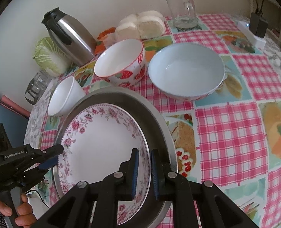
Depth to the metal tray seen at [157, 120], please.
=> 12.2 cm
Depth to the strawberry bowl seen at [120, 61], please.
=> 25.6 cm
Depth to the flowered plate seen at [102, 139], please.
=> 17.6 cm
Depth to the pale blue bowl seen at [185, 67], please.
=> 17.9 cm
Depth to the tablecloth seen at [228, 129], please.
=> 14.1 cm
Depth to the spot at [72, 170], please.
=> 17.2 cm
